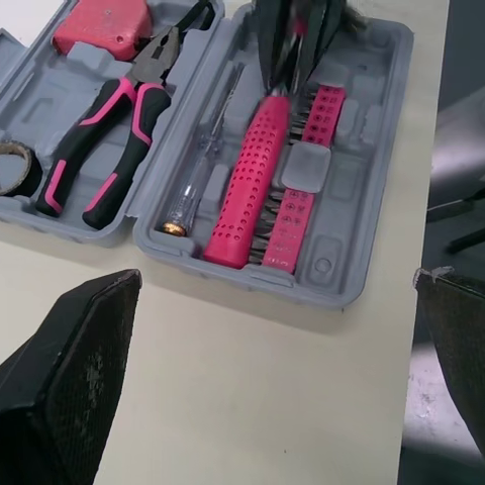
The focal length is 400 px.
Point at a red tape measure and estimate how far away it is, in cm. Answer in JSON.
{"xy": [105, 25], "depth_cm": 27.1}
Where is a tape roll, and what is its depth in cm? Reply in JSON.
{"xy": [3, 170], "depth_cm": 23.8}
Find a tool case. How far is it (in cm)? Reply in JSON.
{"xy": [22, 91], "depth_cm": 25.9}
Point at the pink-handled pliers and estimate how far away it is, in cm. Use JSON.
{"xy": [134, 143], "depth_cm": 23.1}
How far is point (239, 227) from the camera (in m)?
0.205
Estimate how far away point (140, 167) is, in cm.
22.5
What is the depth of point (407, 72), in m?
0.240
